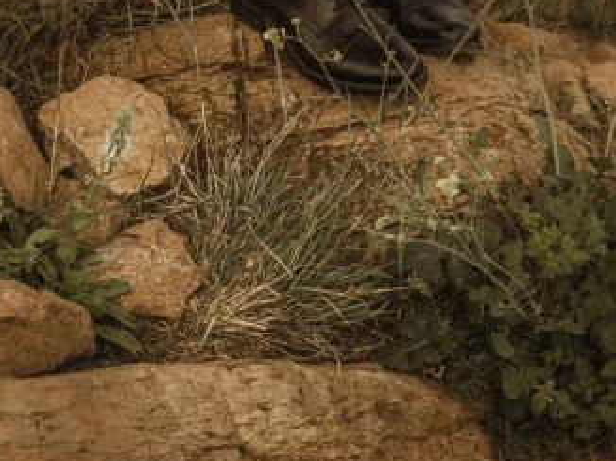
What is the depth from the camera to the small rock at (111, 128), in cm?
232.2
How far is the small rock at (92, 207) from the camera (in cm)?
220.3
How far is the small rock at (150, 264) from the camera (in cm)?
215.6
